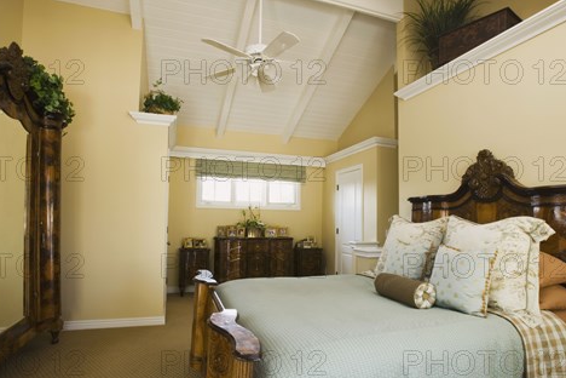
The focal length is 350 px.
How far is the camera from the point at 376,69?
17.2 feet

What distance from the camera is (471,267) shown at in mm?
1774

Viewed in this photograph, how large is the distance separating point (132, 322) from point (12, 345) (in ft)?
4.75

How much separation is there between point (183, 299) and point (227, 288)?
2.92 m

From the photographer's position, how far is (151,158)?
3.77 metres

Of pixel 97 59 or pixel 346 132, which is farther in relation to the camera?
pixel 346 132

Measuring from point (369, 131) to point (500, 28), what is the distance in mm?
2842

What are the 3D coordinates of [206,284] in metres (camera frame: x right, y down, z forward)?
(-0.51, 0.63, 2.32)

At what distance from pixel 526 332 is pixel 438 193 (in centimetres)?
167

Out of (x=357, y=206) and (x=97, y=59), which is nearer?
(x=97, y=59)

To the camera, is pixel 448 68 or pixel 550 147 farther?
pixel 448 68

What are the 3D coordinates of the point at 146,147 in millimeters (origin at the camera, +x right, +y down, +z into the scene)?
(-1451, -440, 3760)

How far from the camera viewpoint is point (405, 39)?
3827 mm

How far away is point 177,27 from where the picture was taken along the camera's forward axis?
4.17 m

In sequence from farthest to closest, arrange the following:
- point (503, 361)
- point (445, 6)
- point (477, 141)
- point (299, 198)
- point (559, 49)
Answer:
point (299, 198), point (445, 6), point (477, 141), point (559, 49), point (503, 361)

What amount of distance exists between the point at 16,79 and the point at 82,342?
221cm

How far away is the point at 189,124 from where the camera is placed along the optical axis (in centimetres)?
563

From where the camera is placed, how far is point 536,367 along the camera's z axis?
5.01 feet

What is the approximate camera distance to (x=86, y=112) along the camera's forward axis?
3.60 meters

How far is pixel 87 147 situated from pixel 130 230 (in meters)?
0.94

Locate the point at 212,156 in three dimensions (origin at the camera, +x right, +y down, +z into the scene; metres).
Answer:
(-1.13, -0.50, 5.63)

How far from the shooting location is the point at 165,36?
4245 mm

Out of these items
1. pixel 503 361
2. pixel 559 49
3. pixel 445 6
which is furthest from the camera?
pixel 445 6
